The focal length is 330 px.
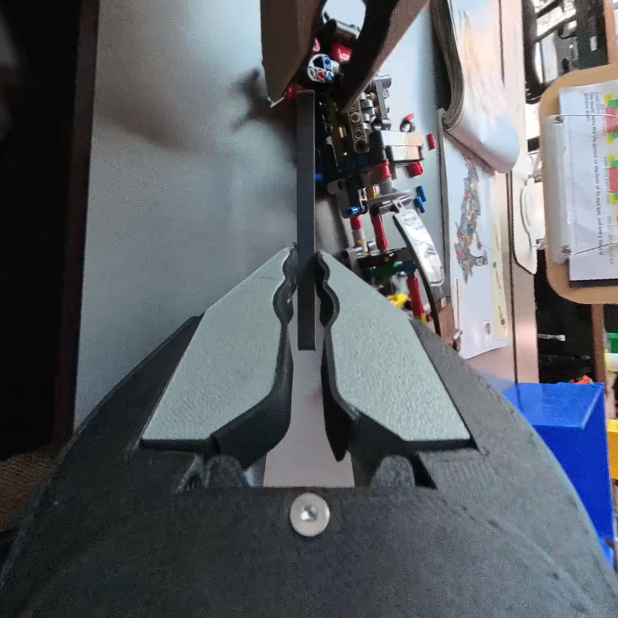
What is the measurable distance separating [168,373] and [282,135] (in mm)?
158

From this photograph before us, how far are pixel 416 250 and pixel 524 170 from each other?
2.006ft

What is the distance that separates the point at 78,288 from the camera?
0.117 meters

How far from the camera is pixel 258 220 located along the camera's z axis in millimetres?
172

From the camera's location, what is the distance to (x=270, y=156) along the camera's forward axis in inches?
7.00

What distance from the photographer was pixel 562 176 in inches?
17.99

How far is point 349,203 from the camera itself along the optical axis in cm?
19.5

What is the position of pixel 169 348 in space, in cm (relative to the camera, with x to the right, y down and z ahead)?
(-3.6, 1.0, 8.6)

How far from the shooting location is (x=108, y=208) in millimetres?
122

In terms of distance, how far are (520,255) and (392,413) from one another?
619 millimetres

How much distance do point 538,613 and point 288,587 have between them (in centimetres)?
3.1

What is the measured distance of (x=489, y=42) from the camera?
0.448 m

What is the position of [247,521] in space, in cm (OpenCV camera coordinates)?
(-0.9, 3.1, 5.1)

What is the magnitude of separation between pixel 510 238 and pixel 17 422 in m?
0.639

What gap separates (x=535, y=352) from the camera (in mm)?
635

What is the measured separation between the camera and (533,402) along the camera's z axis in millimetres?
399

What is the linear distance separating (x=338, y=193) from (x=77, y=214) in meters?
0.135

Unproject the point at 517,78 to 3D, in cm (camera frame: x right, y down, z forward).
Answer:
(41.3, -45.9, 62.6)
